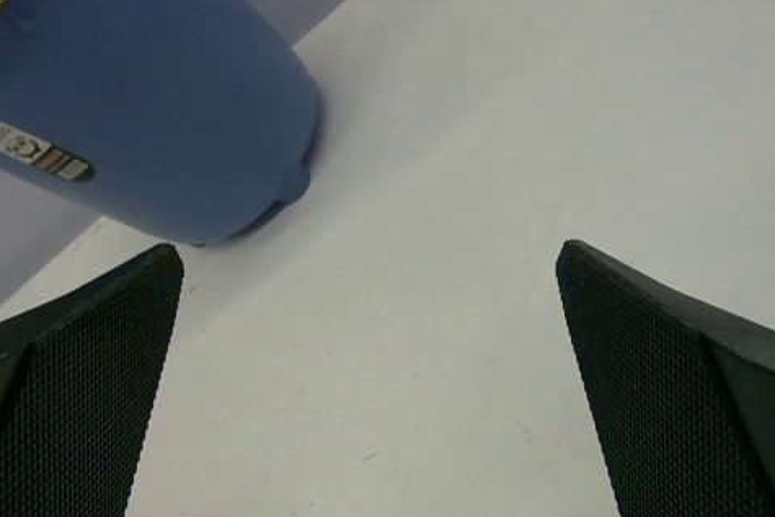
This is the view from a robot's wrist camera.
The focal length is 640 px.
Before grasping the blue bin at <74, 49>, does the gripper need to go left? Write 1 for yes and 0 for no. 1
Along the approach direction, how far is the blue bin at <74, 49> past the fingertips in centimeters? 22
